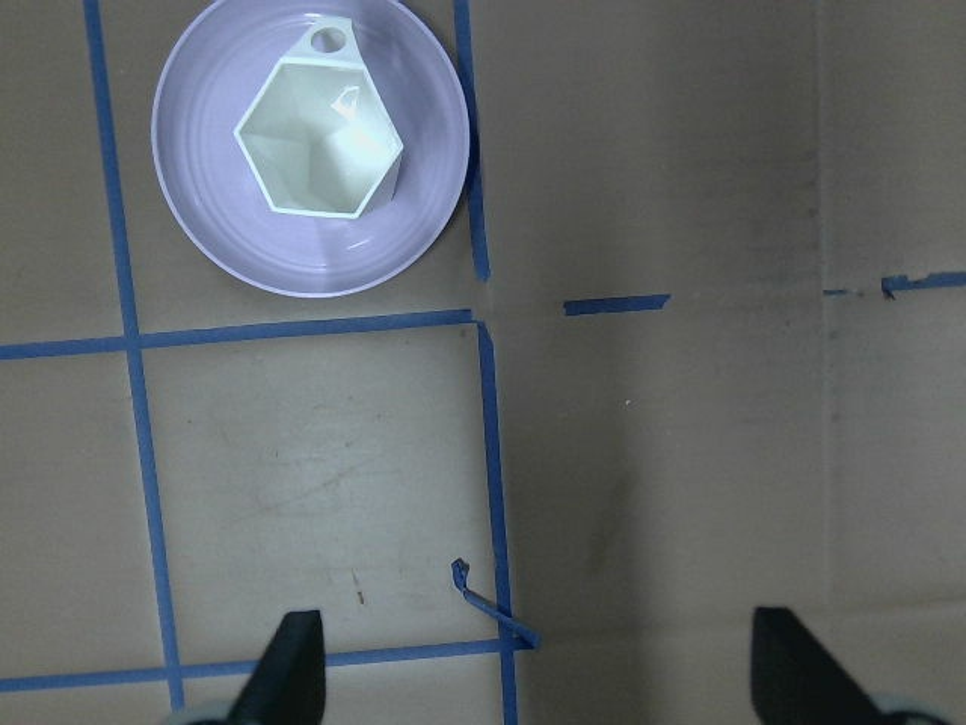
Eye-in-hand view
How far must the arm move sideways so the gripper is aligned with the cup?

12.2 cm left

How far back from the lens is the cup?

45.8 cm

